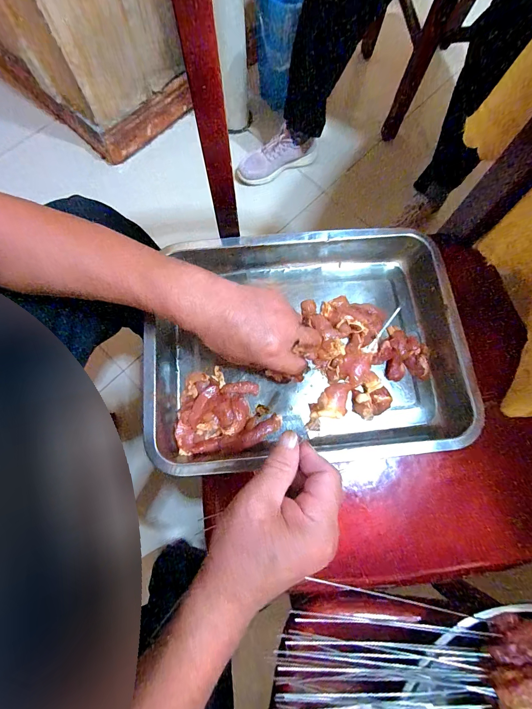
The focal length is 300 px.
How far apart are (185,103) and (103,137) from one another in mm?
291

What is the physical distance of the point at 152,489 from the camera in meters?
0.731

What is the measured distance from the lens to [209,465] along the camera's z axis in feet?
0.988

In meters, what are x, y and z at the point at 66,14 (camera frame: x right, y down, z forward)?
(-0.436, -0.741, 0.666)

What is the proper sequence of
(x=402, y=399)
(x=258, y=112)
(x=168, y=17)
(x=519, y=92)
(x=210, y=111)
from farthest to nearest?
(x=258, y=112) → (x=168, y=17) → (x=519, y=92) → (x=402, y=399) → (x=210, y=111)

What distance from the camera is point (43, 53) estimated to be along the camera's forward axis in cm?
78.6

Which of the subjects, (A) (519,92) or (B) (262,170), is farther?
(B) (262,170)

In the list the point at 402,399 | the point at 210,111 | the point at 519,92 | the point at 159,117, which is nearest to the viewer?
the point at 210,111

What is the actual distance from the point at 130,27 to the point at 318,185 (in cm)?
62.9

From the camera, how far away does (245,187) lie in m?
0.954

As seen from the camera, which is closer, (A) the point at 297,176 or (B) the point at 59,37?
(B) the point at 59,37

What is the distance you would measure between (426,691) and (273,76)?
136.4 centimetres

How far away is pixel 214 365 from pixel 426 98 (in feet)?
4.782

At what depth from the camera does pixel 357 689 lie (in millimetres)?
267

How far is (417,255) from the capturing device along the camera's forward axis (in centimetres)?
37.9

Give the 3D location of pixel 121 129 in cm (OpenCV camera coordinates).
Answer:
(-42.8, -66.5, 89.9)

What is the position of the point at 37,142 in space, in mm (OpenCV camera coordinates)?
(-722, -670, 961)

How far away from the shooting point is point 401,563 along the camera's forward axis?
1.026 feet

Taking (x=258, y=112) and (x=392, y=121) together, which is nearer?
(x=392, y=121)

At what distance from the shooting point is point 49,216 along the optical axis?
0.900ft

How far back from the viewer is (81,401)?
1.271 ft

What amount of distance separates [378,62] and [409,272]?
1538 mm

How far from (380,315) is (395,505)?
8.55 inches
